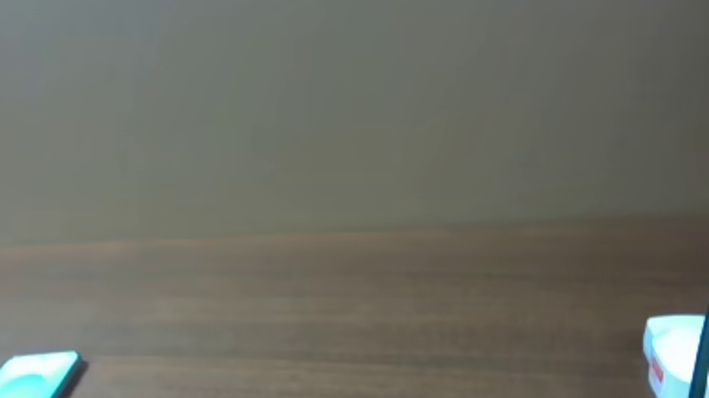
* **distance from camera to the spot at (569, 397):** 38 cm
* **Distance (the spot at (638, 302), the spot at (572, 232)):** 13 cm
* **point-to-point distance the spot at (689, 79)–the spot at (569, 397):** 32 cm
* **the spot at (662, 269) depth estimate:** 51 cm
* **depth at the spot at (139, 170):** 64 cm
* **depth to the spot at (689, 79):** 56 cm
* **farther from viewpoint the spot at (638, 302) vs the spot at (572, 232):** the spot at (572, 232)
* **lens-to-spot at (622, 181) distance:** 59 cm
